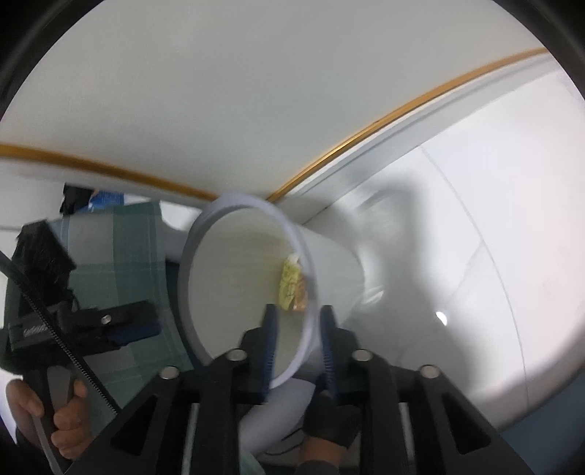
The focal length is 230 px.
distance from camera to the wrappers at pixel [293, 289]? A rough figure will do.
14 inches.
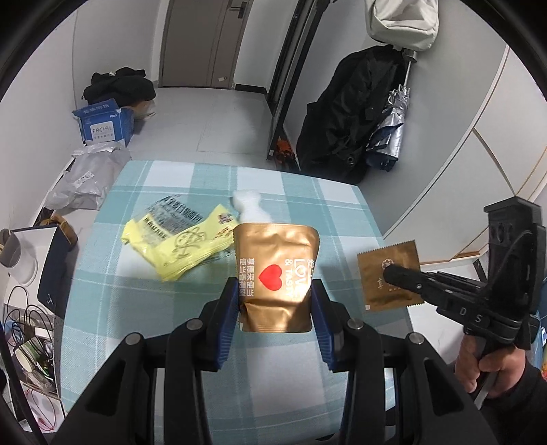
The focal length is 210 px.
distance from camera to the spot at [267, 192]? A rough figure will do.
13 inches.
